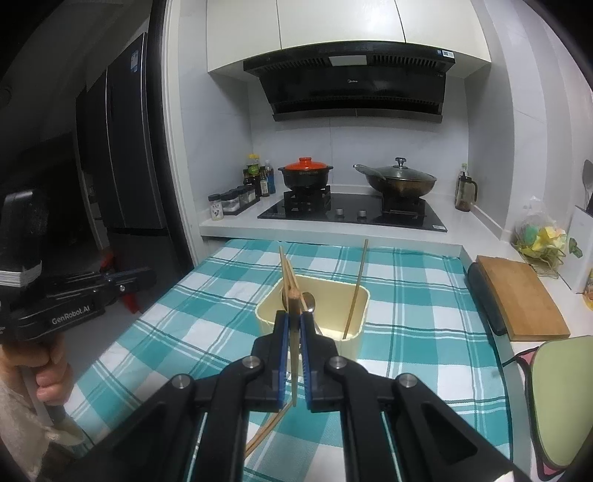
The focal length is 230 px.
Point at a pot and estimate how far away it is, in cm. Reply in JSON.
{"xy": [305, 174], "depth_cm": 91.3}
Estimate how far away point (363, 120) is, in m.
0.996
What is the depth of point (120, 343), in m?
0.411
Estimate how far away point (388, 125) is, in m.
0.960
